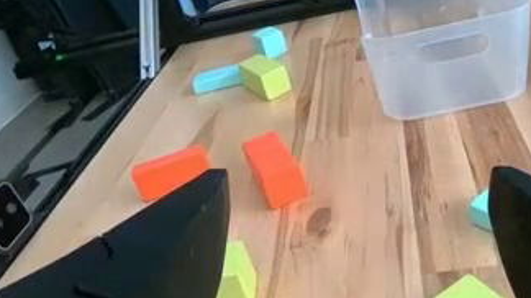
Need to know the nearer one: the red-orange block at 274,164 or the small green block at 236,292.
It's the small green block.

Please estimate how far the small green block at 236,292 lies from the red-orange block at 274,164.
About 11.1 cm.

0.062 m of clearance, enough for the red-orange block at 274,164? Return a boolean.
true

